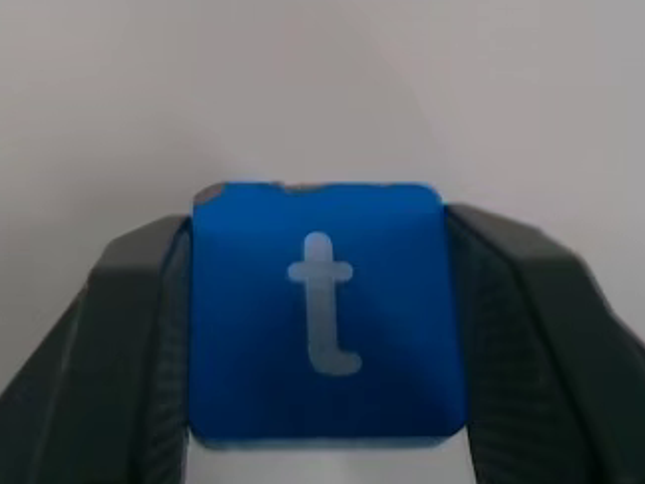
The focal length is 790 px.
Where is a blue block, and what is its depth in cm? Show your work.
Pixel: (321, 289)
Endpoints: (327, 186), (327, 439)
Span in pixels = 439 - 186 = 253 px
Physical span ≈ 3.1 cm
Distance from the camera = focal length × physical span / span in pixels = 790 × 3.1 / 253 = 9.7 cm
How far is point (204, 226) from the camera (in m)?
0.10
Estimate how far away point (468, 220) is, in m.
0.09
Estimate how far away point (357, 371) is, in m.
0.09
